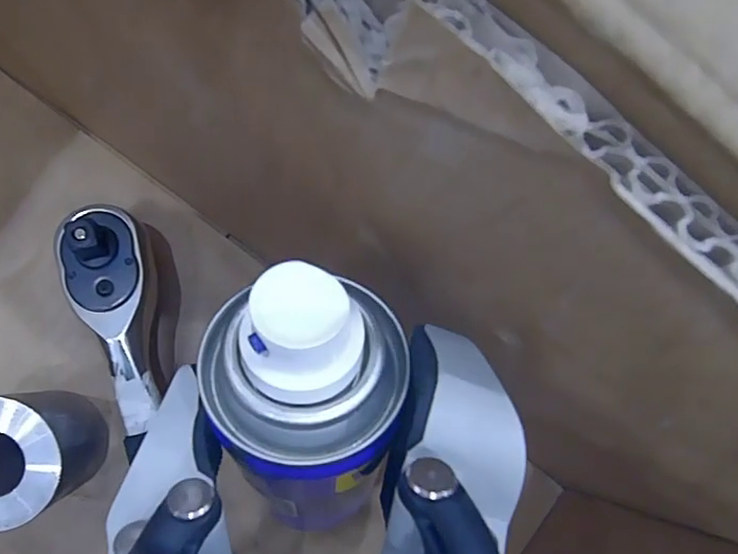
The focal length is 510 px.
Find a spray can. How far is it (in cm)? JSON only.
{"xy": [305, 363], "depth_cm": 8.8}
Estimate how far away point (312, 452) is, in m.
0.096
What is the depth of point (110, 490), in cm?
19.2
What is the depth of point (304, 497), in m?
0.112
